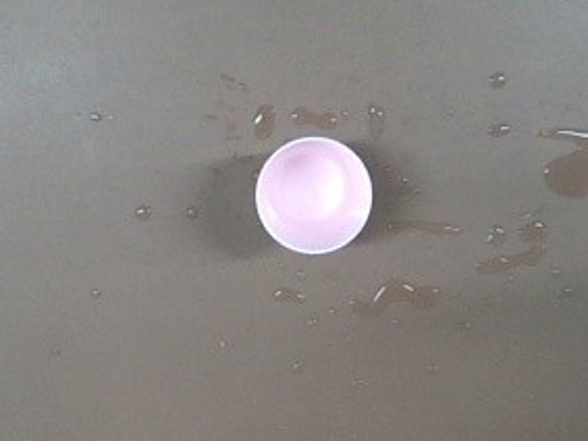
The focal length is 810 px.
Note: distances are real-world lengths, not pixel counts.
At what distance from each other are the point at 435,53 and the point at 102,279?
11.95 inches

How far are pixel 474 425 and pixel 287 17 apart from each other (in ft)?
1.149

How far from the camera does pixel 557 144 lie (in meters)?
0.621

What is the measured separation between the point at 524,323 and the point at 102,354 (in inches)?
13.15

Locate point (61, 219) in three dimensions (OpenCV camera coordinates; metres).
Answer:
(-0.180, -0.001, 0.614)

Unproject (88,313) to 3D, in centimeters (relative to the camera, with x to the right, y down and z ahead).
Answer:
(-16.2, 7.3, 62.4)

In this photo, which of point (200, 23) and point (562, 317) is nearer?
point (200, 23)

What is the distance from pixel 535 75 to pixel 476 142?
0.063m

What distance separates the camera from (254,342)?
2.076ft

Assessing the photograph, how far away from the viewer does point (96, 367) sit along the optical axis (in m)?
0.630

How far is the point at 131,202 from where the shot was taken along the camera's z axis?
61.4cm

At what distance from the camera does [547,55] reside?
61.1 cm

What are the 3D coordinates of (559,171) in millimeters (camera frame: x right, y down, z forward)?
(200, -36, 624)

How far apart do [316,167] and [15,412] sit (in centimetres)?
31.4

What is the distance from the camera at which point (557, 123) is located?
0.619 meters

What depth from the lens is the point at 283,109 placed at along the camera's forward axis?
609 millimetres

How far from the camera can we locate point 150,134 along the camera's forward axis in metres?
0.608

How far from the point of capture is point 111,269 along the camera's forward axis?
0.620 m

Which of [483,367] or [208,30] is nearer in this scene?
[208,30]

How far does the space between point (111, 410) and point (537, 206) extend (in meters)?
0.370
